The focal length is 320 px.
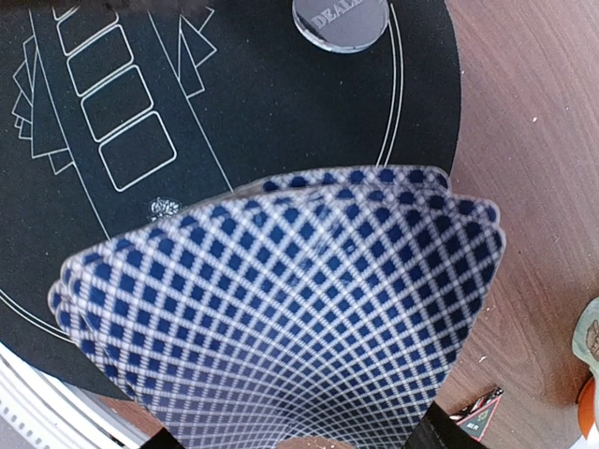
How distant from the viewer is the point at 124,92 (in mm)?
164

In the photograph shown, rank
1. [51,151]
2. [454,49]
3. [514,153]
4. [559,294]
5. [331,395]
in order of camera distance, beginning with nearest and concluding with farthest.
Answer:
[331,395]
[51,151]
[454,49]
[514,153]
[559,294]

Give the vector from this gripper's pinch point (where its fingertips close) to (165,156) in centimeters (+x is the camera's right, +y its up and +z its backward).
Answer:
(-8.4, 9.3, -8.1)

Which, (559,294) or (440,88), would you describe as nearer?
(440,88)

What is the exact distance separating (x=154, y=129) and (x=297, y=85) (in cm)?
8.9

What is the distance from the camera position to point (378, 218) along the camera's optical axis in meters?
0.043

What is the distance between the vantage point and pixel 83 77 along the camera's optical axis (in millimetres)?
159

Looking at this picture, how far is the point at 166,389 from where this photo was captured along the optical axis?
1.77 inches

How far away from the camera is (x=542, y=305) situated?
9.07 inches

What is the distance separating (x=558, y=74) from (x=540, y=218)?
0.442 feet

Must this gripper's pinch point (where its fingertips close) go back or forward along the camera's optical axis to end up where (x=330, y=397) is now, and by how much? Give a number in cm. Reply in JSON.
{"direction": "back", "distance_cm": 3.0}

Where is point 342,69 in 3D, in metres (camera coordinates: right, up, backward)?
(0.023, 0.093, -0.178)

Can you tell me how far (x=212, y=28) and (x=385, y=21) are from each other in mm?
108

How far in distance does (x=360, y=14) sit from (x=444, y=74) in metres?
0.069

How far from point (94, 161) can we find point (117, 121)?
0.029 metres

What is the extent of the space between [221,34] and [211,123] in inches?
2.26

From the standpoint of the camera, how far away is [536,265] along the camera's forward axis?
0.222 meters

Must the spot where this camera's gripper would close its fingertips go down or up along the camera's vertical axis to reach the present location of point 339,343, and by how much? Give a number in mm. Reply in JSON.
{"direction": "up", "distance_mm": 33}

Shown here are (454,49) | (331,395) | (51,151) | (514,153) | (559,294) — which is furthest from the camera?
(559,294)

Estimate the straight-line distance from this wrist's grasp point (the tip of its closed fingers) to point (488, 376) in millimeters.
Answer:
234

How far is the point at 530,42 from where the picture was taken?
0.194m

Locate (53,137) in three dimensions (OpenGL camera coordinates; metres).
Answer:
(-0.166, 0.056, -0.161)

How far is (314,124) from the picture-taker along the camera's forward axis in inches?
7.15

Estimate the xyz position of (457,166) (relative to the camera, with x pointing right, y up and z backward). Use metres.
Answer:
(0.105, 0.038, -0.200)

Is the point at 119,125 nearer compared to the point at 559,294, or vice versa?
the point at 119,125

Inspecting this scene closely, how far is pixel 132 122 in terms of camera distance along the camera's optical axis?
0.167m
